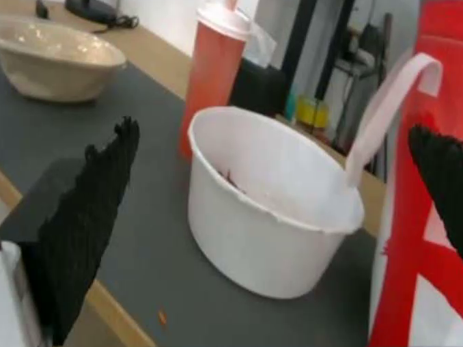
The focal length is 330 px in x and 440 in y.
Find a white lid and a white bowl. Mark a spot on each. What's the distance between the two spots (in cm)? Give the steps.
White lid: at (220, 15), depth ≈ 47.2 cm
White bowl: at (56, 63), depth ≈ 47.9 cm
Offset in the image plane ≈ 24.4 cm
Depth offset = 47.9 - 47.2 = 0.7 cm
Total distance = sqrt(offset in the image plane^2 + depth offset^2) = sqrt(24.4^2 + 0.7^2) = 24.4 cm
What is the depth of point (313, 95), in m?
1.525
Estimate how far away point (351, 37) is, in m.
2.091
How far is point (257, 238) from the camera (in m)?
0.337
